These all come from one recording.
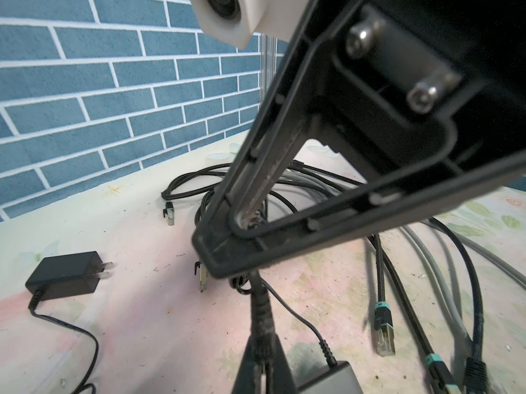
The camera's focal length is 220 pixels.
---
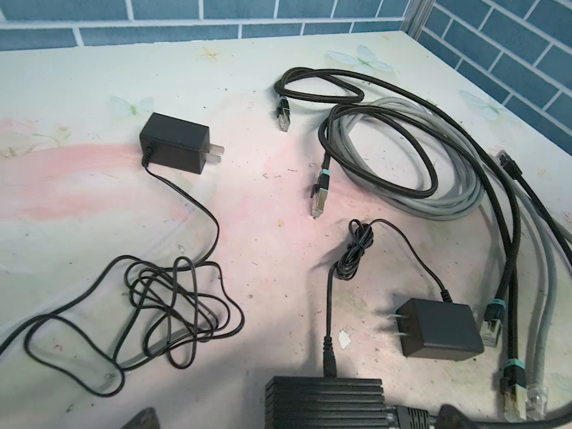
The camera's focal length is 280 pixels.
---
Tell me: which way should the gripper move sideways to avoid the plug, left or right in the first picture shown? Left.
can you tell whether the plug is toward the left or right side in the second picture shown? Left.
